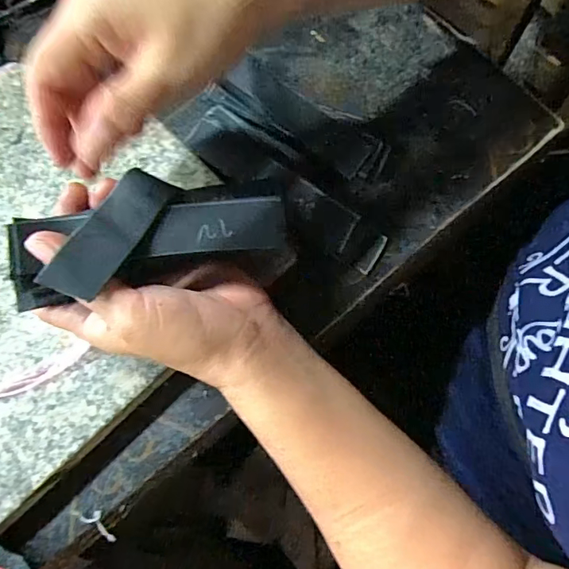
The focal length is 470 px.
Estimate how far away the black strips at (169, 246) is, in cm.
23.4
